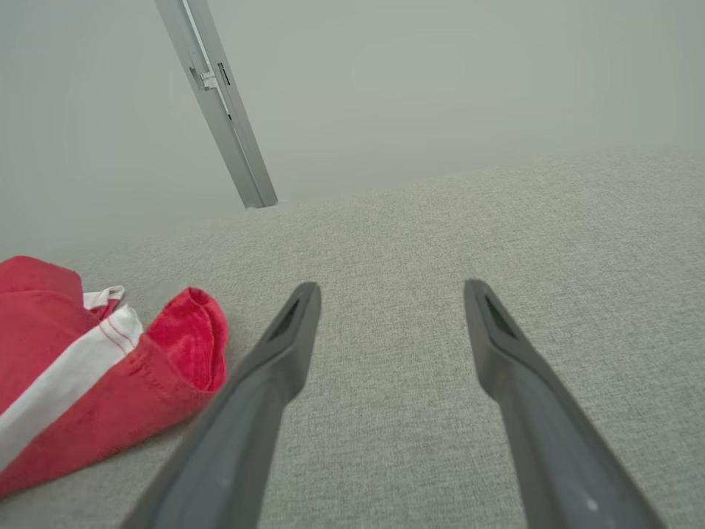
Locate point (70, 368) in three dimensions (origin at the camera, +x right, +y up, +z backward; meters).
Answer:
(-0.136, -0.050, -0.180)

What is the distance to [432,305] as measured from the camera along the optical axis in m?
0.237

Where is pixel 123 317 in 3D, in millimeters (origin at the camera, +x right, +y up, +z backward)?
(-113, -26, -186)

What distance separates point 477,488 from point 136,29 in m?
0.762

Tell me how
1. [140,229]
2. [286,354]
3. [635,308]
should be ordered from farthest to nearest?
1. [140,229]
2. [635,308]
3. [286,354]

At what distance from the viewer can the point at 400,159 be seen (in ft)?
2.314

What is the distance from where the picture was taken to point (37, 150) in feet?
2.337

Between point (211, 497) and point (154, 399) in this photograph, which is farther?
point (154, 399)

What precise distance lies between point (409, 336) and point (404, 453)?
0.069m

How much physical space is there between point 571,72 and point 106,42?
79.0 cm

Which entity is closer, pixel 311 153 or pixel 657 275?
pixel 657 275

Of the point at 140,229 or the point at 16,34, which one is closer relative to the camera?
the point at 16,34

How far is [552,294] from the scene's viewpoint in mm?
224

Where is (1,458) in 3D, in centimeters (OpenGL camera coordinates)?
(-16.9, -9.4, -17.7)

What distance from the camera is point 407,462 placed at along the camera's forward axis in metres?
0.166

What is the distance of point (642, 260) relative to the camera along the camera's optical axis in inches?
9.19

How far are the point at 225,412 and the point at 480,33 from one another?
0.694 metres

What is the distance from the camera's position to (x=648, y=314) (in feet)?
0.651

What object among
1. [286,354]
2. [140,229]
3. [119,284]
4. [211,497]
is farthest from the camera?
[140,229]

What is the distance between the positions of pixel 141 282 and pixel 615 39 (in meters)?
0.789

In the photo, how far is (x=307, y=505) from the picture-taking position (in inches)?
6.37

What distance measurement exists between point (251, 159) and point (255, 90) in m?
0.130

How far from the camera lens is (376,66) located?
61.1 cm
